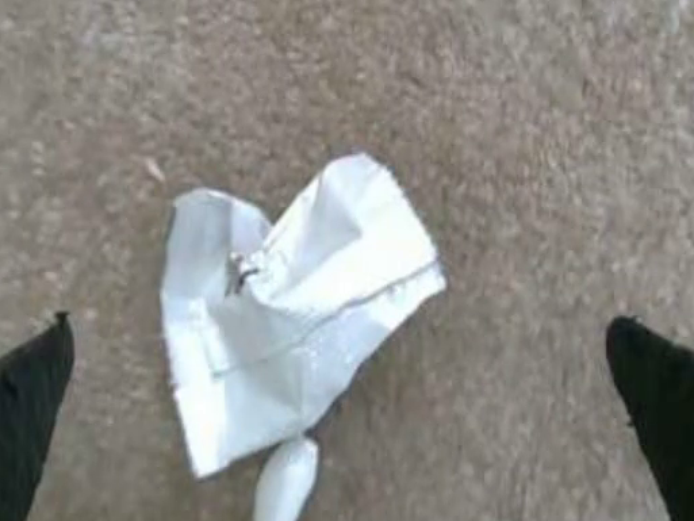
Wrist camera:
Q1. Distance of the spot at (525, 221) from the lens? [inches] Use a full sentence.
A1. The spot at (525, 221) sits 8.1 in from the camera.

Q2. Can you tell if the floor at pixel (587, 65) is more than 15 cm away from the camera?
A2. yep

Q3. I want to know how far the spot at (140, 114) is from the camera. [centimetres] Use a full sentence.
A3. Along the camera's viewing axis, the spot at (140, 114) is 20.4 cm out.

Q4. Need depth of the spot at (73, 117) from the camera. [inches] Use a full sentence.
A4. Along the camera's viewing axis, the spot at (73, 117) is 8.0 in out.

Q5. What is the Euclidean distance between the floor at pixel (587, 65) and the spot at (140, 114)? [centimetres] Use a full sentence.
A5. Going straight from the floor at pixel (587, 65) to the spot at (140, 114) covers 13.9 cm.

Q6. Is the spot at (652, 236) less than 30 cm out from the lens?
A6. yep

